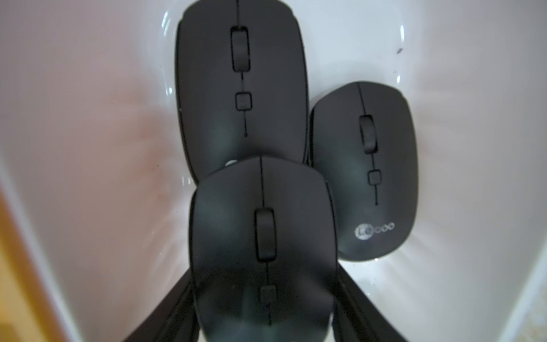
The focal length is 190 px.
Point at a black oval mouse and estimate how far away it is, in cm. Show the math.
Location: (363, 139)
Endpoints: (353, 83), (378, 257)
Size in the image = √((378 - 353)² + (257 - 83)²) = 176 px
Real size ≈ 8.4 cm
Depth = focal length · real size / size in the image = 190 · 8.4 / 176 = 9.1 cm
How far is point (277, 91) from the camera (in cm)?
7.8
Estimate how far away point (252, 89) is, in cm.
7.6
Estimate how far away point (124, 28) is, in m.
0.08
